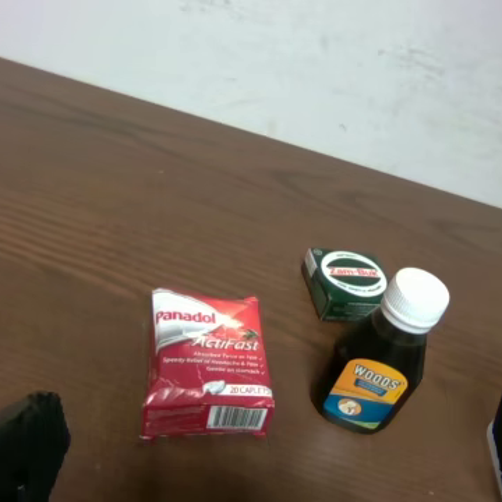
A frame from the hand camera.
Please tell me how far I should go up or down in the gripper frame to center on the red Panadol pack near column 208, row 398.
10.2 cm down
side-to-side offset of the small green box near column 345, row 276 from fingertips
6.0 cm to the right
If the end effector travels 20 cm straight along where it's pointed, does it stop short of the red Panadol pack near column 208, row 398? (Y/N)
N
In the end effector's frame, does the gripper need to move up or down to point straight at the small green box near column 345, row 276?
down
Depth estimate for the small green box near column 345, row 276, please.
approx. 36.1 cm
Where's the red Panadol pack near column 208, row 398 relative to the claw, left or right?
left
